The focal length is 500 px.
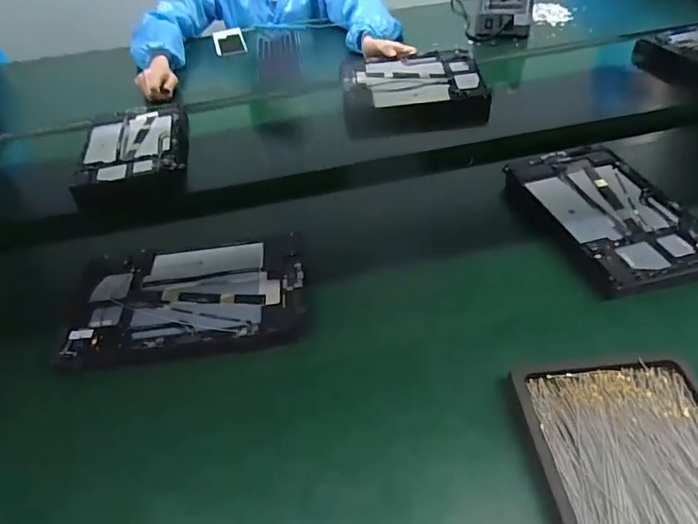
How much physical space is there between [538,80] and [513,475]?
5.519 ft

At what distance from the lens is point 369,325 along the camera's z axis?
1.725 feet

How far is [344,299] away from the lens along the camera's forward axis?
1.757ft

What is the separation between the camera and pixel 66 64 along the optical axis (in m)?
1.30

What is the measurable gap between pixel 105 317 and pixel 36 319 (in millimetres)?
1048

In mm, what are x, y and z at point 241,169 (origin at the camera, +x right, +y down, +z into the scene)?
(-357, -306, 1656)

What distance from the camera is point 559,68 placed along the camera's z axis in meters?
1.76

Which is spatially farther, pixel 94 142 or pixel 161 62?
pixel 161 62

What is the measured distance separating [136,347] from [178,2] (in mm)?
953

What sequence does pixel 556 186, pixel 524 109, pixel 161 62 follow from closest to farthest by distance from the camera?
pixel 556 186, pixel 161 62, pixel 524 109

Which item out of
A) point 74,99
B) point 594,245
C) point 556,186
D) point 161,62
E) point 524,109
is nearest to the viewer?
point 594,245

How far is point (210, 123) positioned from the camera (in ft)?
5.05

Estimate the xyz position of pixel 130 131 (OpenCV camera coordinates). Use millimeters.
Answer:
(-359, -214, 824)

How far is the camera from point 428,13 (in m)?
1.25

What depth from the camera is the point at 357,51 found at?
3.385ft

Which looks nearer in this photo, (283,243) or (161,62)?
(283,243)

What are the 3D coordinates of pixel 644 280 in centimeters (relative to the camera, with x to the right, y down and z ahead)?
(30.4, 1.9, 51.5)

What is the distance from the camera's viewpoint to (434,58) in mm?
908

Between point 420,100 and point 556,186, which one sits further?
point 420,100

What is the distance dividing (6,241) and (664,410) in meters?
1.40

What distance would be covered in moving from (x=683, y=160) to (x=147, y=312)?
1.44 m

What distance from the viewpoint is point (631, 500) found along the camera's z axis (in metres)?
0.35

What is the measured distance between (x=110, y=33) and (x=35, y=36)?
249 millimetres
